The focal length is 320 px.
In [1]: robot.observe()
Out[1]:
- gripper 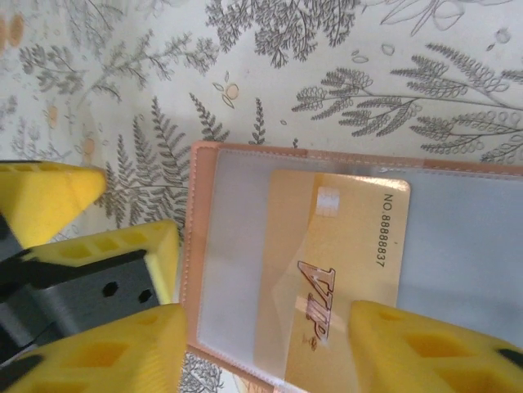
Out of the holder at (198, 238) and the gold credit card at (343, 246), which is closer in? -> the gold credit card
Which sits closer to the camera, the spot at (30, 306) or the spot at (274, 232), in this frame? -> the spot at (30, 306)
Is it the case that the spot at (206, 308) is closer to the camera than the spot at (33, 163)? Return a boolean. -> true
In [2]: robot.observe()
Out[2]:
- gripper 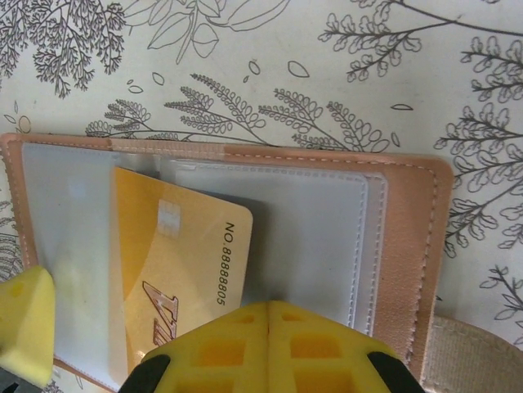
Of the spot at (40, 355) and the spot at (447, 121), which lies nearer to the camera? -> the spot at (447, 121)
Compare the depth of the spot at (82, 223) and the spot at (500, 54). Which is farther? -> the spot at (82, 223)
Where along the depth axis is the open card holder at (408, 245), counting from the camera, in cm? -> about 8.1 centimeters
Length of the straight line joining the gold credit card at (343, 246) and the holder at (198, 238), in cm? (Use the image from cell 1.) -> about 7.3 centimeters
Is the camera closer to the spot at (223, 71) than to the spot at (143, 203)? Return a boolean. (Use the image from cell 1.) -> true
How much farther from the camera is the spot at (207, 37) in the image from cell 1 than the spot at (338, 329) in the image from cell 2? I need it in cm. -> 9.2 centimeters
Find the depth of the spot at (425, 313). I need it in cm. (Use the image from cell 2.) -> about 8.3 centimeters
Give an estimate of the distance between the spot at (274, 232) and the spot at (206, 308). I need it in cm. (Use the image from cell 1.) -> about 5.3 centimeters
